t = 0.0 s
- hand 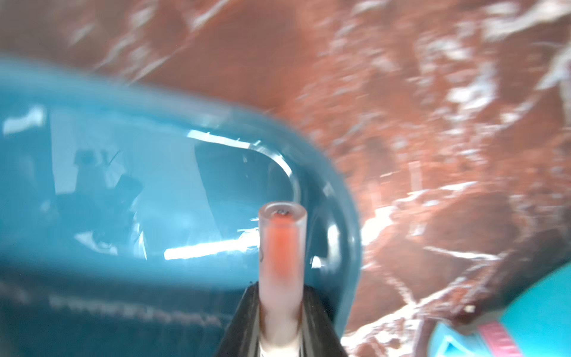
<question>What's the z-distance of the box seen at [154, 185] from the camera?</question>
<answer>roughly 12.6 cm</answer>
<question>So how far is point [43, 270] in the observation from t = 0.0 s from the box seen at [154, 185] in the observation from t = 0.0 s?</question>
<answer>roughly 10.5 cm</answer>
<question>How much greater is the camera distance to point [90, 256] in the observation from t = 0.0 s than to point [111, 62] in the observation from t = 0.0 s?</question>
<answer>roughly 3.0 cm</answer>
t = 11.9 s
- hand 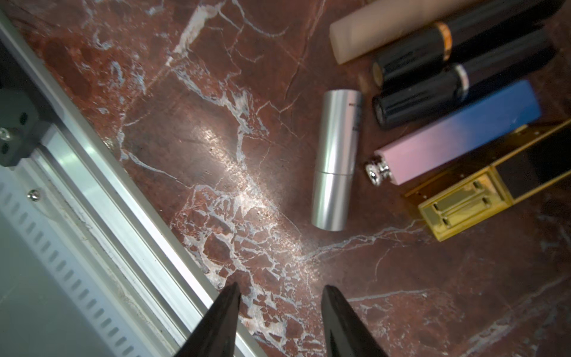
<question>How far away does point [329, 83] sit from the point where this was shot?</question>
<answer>roughly 12.7 cm</answer>
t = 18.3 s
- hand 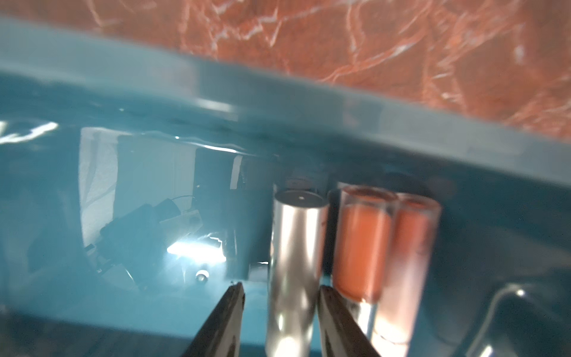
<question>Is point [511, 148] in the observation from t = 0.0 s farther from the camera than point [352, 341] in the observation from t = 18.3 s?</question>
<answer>yes</answer>
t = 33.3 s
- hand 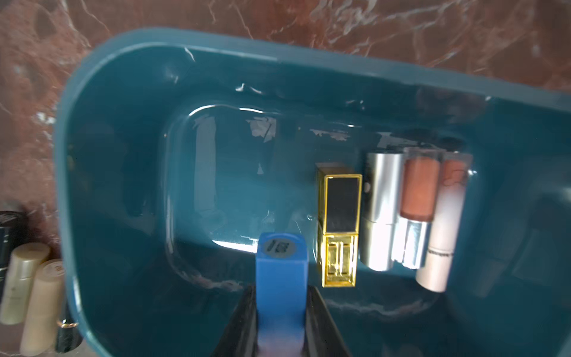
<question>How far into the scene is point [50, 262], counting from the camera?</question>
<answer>roughly 16.4 cm</answer>
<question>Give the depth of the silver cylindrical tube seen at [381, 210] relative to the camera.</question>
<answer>roughly 12.9 cm</answer>
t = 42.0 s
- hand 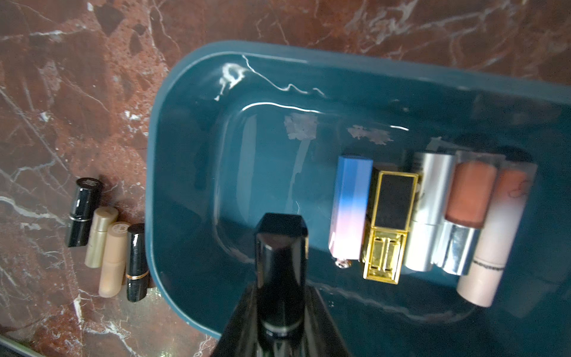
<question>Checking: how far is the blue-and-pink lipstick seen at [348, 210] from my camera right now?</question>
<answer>roughly 14.3 cm</answer>
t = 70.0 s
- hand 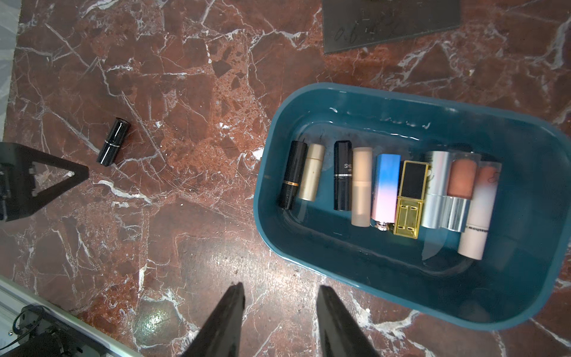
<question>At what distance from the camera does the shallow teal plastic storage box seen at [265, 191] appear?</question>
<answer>roughly 21.8 cm</answer>
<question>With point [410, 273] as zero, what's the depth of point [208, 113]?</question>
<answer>roughly 7.4 cm</answer>
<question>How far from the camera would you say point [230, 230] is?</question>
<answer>roughly 28.5 cm</answer>
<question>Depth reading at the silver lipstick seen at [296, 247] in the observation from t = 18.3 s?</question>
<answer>roughly 7.8 cm</answer>
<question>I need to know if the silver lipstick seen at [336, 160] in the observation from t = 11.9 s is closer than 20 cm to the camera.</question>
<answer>yes</answer>
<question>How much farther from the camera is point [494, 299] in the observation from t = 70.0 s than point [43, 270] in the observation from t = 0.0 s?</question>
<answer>3.3 cm</answer>
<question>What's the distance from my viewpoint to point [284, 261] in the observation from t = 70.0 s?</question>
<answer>roughly 26.6 cm</answer>
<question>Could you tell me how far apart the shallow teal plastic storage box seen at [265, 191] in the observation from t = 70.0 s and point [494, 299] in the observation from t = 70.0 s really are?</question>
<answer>roughly 22.3 cm</answer>
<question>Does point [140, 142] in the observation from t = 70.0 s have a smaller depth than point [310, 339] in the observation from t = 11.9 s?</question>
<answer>no</answer>
